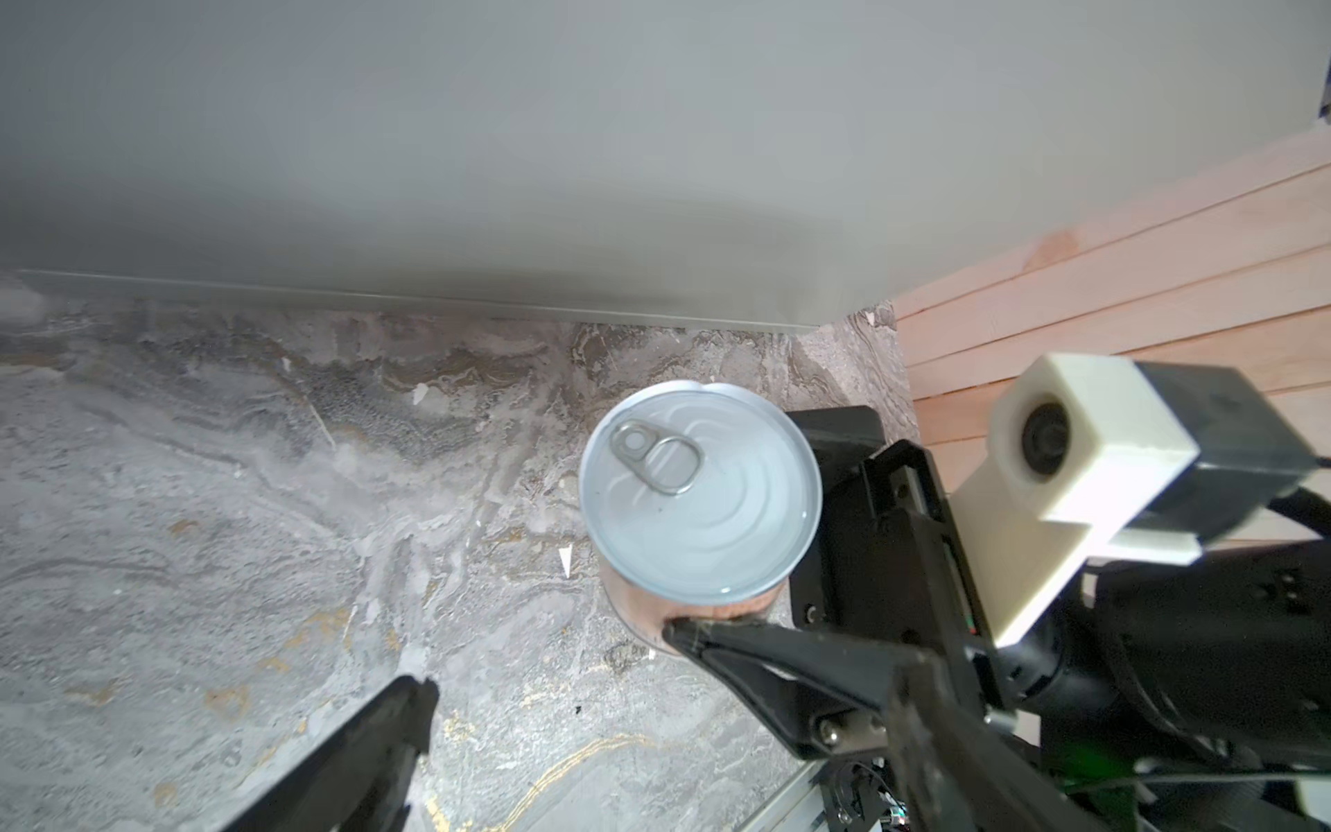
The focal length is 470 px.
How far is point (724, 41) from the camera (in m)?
0.134
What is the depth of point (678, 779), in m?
0.332
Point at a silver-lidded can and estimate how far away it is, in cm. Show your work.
Pixel: (699, 487)
Endpoints: (650, 387), (749, 614)
Size in the image = sqrt((749 - 650)**2 + (614 - 387)**2) = 248 px
Physical size ~ 7.5 cm
Distance from the camera = focal length * physical size / size in the image = 470 * 7.5 / 248 = 14.2 cm
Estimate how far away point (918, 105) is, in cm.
17.5
